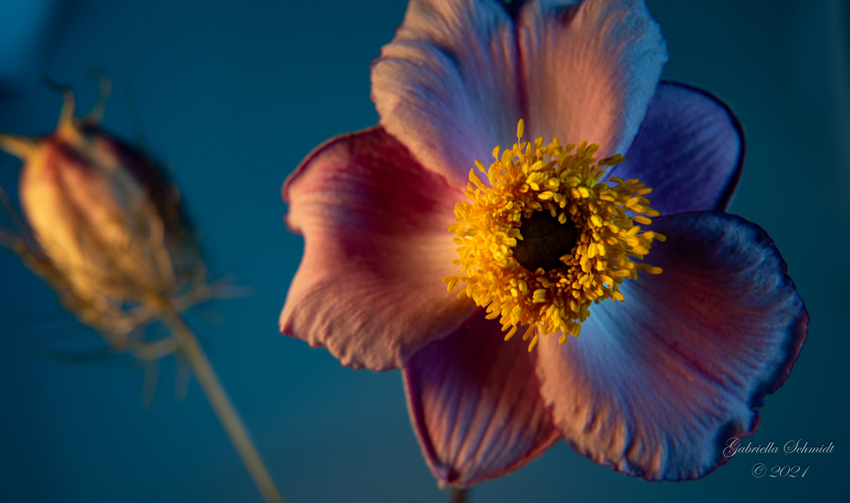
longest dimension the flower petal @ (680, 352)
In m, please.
about 0.031 metres

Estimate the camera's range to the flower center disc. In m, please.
about 0.068 metres

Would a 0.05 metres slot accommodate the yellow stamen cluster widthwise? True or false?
true

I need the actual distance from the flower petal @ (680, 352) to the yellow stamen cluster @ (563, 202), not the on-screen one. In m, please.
about 0.023 metres

